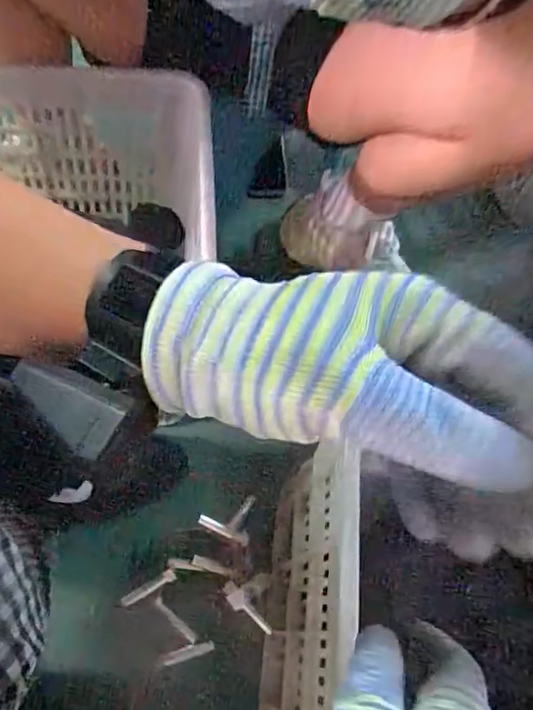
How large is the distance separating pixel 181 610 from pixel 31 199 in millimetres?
558

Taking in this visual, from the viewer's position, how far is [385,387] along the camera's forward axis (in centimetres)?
16.5

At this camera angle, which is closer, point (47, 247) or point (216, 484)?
point (47, 247)

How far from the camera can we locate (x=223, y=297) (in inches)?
7.58

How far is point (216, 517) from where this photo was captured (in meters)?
0.66

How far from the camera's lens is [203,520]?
653 mm

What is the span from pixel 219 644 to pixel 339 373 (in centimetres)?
57.3

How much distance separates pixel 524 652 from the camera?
656 mm

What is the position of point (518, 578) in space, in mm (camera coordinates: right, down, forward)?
(305, 291, 684)

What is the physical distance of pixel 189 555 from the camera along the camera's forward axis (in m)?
0.64

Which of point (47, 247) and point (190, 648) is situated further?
point (190, 648)

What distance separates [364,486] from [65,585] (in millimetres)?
439

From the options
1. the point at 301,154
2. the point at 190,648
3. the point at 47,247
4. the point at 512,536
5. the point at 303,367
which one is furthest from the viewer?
the point at 301,154

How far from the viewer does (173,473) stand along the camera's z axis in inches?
26.60

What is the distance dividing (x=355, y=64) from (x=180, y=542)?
2.023ft

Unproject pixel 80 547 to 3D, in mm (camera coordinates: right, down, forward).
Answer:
(-243, 256, 616)

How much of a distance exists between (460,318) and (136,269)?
116mm

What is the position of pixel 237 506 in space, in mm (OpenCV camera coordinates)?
(-43, 206, 664)

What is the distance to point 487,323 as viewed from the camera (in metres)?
0.18

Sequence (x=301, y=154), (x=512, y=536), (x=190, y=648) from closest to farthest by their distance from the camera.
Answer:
(x=190, y=648), (x=512, y=536), (x=301, y=154)

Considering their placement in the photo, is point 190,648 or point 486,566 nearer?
point 190,648

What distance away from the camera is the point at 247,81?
773 mm
